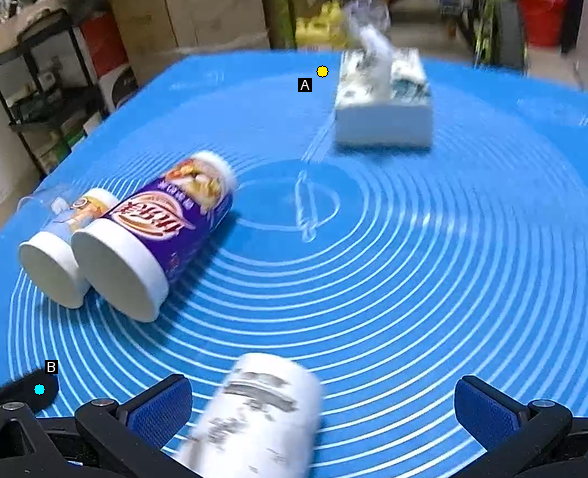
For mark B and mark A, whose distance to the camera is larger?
mark A

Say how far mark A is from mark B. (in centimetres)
50.8

